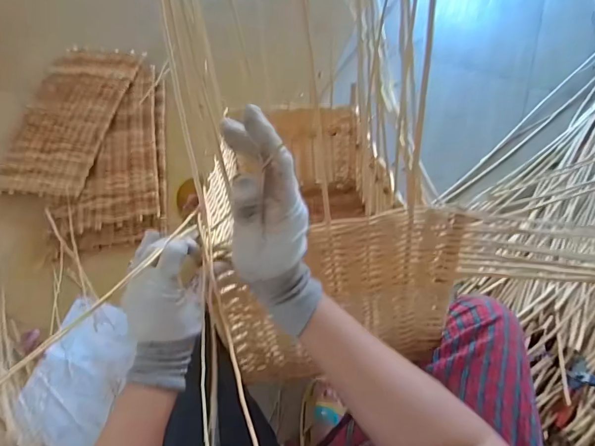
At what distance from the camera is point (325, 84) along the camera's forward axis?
897 millimetres

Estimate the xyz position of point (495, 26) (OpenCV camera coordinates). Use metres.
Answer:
(0.651, -0.646, 1.249)

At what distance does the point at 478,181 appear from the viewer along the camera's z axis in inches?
40.69

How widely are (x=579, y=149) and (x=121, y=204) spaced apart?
4.068ft

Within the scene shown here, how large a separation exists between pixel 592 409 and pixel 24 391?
116.3cm

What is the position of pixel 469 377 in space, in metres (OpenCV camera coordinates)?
(0.238, 0.215, 0.526)

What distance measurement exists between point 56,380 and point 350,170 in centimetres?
87.3

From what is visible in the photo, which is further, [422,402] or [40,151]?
[40,151]

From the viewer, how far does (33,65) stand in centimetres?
127.8

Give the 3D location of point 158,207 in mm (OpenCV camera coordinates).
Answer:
(-372, -40, 1012)

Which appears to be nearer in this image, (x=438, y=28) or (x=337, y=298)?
(x=337, y=298)

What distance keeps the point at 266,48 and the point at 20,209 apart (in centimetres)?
77.9

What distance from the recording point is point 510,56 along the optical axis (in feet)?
3.977

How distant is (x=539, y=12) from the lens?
4.139 feet

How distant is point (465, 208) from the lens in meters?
0.443

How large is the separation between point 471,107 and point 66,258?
1.214 m

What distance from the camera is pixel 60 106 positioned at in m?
1.124

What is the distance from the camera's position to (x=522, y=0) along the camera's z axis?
1.286m

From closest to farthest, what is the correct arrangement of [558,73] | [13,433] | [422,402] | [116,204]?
[422,402] < [13,433] < [116,204] < [558,73]

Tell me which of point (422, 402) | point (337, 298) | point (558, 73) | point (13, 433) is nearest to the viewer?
point (422, 402)

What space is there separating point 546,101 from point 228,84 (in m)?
0.926

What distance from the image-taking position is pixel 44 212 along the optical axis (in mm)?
1007

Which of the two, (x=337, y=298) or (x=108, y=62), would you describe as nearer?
(x=337, y=298)
